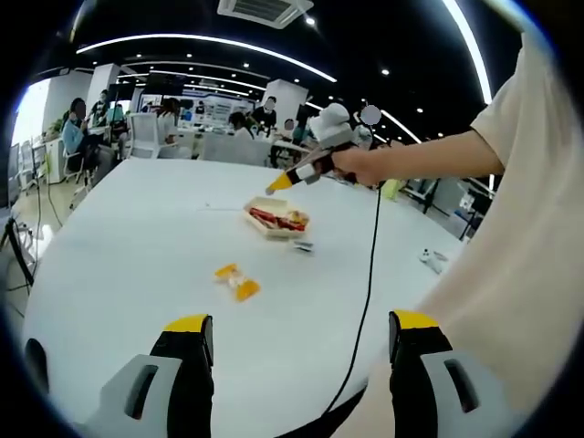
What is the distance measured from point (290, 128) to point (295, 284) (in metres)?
4.100

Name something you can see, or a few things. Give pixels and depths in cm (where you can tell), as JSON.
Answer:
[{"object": "white table", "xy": [137, 237], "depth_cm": 33.5}, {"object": "pale open container", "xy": [276, 222], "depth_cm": 56.9}, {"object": "black cable", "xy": [370, 273]}]

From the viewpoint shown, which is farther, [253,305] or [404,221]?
[404,221]

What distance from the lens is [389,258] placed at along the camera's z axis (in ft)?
1.994

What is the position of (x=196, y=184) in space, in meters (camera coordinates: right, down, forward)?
(-0.393, -0.159, 0.675)

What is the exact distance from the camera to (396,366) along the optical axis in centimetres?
6.4

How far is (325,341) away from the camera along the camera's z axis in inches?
11.13

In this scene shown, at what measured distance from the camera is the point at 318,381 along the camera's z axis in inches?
8.38

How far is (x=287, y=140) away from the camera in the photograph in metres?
3.782

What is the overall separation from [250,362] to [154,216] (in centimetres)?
43.8

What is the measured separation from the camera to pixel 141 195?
1.581ft

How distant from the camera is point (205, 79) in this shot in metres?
4.398

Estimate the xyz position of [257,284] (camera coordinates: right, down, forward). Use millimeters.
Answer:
(-76, 113, 358)

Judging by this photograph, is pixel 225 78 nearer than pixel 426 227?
No

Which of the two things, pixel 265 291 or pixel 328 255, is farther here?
pixel 328 255

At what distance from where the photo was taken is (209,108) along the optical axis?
4.825 m

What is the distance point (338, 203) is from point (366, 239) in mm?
322

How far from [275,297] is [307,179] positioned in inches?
8.83
